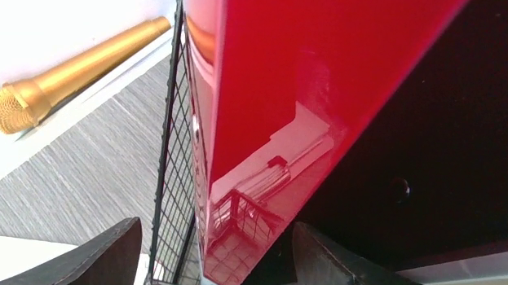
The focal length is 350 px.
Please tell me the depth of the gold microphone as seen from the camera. 348mm.
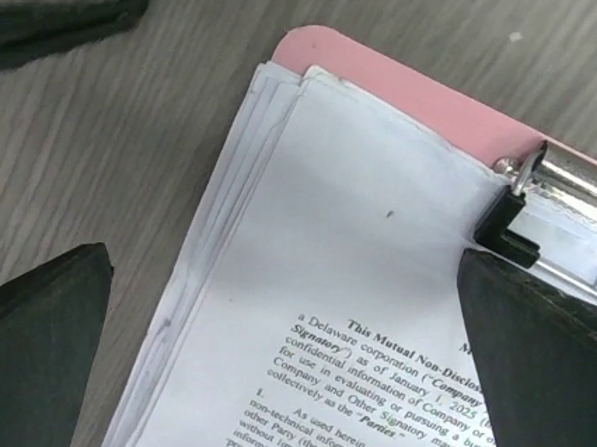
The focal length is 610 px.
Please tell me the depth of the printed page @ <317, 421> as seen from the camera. 182mm.
